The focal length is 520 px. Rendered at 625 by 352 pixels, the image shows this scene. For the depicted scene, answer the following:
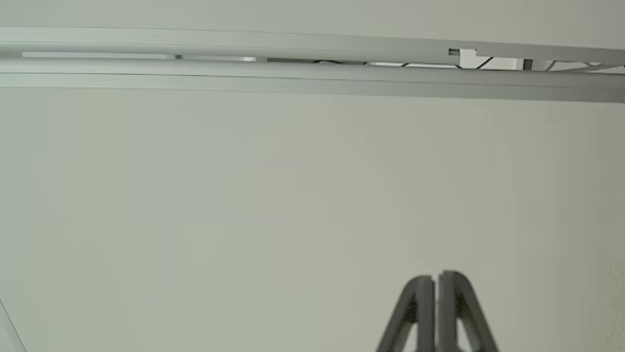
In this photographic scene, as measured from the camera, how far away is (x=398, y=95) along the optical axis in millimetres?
730

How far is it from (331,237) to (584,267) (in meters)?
0.410

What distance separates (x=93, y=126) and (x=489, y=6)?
0.583 meters

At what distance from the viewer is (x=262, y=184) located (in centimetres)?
82.6

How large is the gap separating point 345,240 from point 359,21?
326 mm

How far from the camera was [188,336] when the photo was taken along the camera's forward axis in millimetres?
970

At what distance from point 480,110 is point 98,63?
1.754 ft

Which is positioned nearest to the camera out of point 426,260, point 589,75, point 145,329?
point 589,75

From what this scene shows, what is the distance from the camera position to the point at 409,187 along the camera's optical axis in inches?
30.49

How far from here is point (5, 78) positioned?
85.1 centimetres

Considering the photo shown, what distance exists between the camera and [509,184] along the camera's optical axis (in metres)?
0.736

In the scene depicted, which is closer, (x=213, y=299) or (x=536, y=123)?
(x=536, y=123)

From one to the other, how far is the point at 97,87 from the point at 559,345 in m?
0.827

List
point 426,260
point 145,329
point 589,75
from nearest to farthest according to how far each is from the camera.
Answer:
1. point 589,75
2. point 426,260
3. point 145,329

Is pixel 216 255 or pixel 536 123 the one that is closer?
pixel 536 123

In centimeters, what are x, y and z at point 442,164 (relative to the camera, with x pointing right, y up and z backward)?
(18.7, 2.0, -75.0)

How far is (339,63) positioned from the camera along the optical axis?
74.1cm

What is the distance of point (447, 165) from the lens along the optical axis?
748mm

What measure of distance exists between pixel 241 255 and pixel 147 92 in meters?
0.275

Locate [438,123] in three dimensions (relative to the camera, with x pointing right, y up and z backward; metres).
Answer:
(0.175, 0.077, -0.729)

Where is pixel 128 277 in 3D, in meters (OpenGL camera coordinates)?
(-0.303, -0.172, -0.942)

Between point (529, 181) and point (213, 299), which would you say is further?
point (213, 299)

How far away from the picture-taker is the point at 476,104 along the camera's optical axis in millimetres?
708
